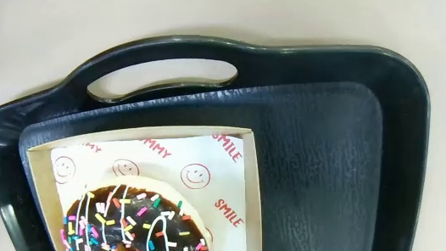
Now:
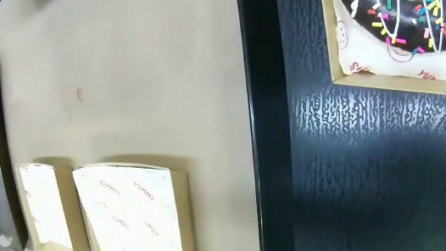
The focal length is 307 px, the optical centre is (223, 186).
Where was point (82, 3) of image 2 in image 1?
out of view
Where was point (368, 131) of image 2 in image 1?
out of view
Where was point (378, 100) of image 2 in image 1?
out of view
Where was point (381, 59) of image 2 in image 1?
out of view
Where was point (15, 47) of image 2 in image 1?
out of view
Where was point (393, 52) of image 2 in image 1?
out of view
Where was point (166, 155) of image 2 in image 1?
out of view
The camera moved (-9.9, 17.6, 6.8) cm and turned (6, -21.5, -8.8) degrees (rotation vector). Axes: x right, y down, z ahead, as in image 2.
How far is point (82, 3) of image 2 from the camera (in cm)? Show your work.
Same point in image 1: out of view, so can't triangulate
Estimated depth ≈ 28.1 cm
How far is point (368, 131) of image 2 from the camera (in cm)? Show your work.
Same point in image 1: out of view, so can't triangulate
Estimated depth ≈ 18.4 cm
